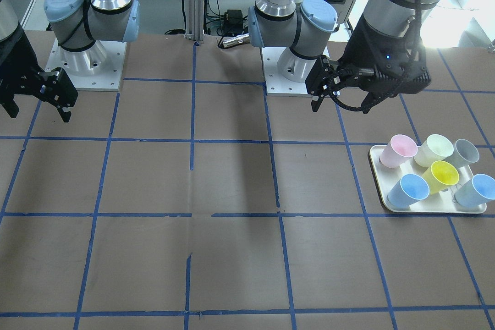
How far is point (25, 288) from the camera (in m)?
0.74
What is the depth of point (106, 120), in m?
1.00
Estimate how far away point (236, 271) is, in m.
0.79
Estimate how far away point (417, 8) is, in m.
0.37
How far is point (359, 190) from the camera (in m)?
0.91
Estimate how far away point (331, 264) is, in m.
0.81
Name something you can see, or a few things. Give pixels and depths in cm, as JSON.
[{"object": "yellow plastic cup", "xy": [442, 175], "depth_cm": 89.4}, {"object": "pink plastic cup", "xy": [400, 147], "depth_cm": 93.8}, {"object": "black power adapter", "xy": [234, 15], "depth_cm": 225.9}]
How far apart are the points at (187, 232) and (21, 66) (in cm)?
53.2
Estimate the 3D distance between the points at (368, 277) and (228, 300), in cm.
35.6
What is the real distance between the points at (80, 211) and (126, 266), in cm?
19.8
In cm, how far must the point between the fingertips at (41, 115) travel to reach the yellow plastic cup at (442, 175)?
100.4
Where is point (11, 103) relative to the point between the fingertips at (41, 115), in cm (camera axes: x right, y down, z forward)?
-4.2, -1.8, -1.9
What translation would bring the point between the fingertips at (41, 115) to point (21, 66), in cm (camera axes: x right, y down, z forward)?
3.7, -4.8, -12.0
